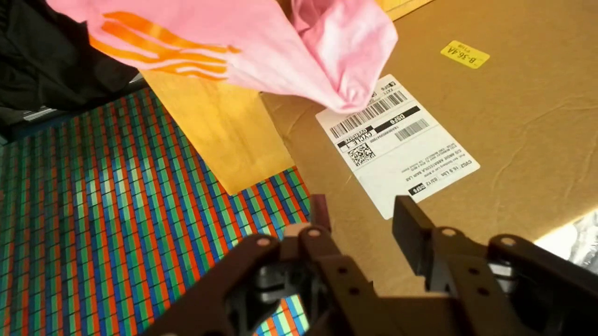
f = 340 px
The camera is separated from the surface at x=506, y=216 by 284 millimetres.
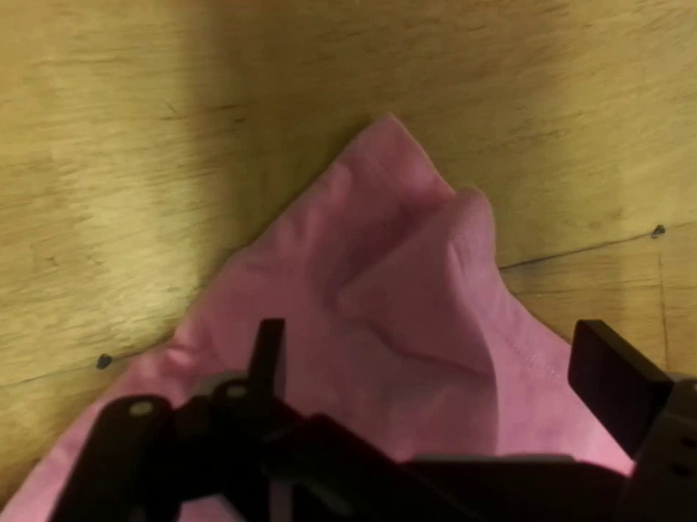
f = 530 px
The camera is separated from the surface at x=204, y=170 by 183 millimetres.
